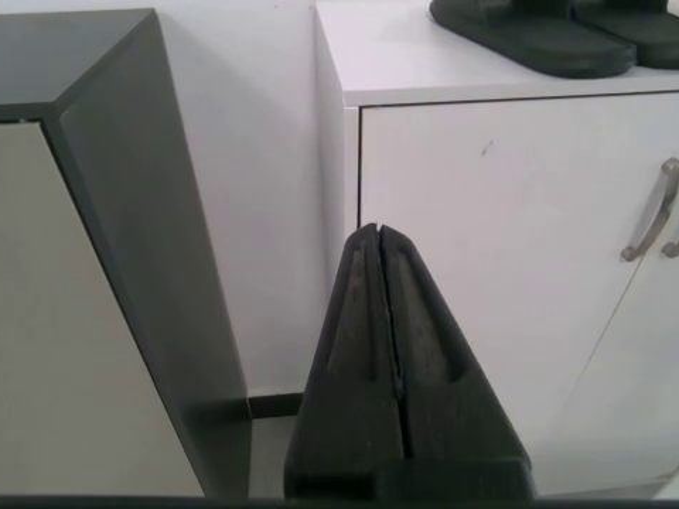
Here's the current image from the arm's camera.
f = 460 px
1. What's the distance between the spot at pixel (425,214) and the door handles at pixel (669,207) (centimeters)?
21.0 cm
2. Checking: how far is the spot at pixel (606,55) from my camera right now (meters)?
0.319 m
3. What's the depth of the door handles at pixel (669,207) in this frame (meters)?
0.382 m
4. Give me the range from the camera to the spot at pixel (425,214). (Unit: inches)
14.4 in
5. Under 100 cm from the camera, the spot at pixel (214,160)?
yes
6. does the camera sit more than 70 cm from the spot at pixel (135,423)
no
